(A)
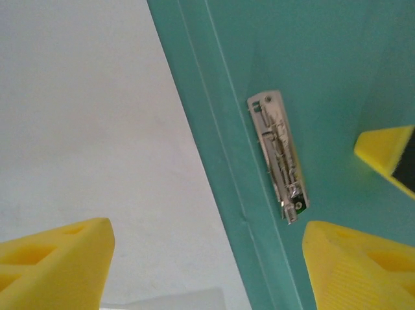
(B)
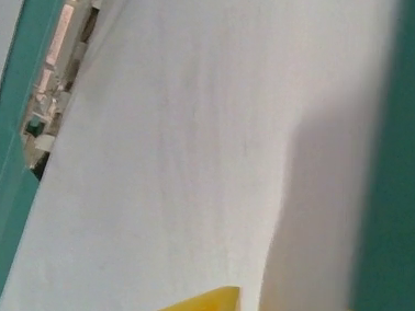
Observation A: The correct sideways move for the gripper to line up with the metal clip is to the right.
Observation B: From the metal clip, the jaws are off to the right as seen in the photo.
